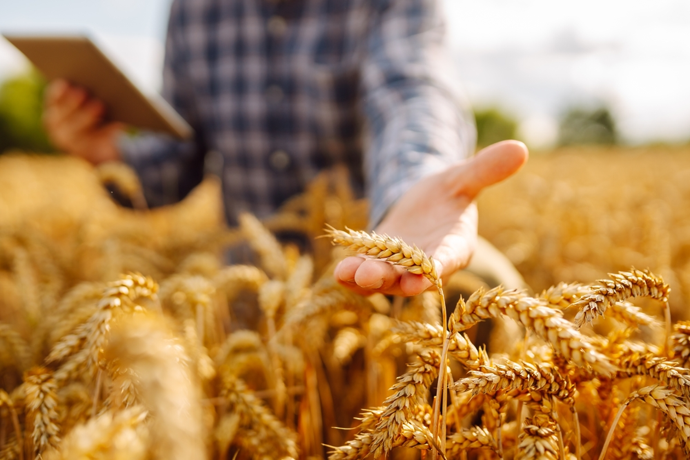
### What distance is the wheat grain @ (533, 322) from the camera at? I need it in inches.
8.8 in

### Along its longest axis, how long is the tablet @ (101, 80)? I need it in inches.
10.4 in

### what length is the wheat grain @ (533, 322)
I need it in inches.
3.1 in

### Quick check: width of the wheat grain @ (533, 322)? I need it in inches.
0.6 in

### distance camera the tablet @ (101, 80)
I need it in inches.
24.3 in

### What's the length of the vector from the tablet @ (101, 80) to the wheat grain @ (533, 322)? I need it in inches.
23.9 in

